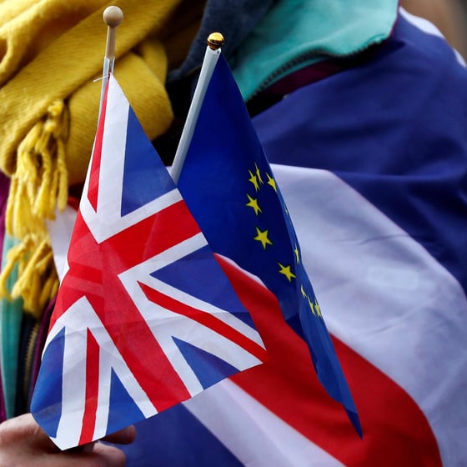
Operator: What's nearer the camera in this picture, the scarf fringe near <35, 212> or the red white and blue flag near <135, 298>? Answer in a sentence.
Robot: Weighing the scarf fringe near <35, 212> against the red white and blue flag near <135, 298> for camera distance, the nearer is the red white and blue flag.
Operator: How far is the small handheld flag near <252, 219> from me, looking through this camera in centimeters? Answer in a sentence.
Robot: The camera sees the small handheld flag near <252, 219> at a depth of 84.1 centimeters.
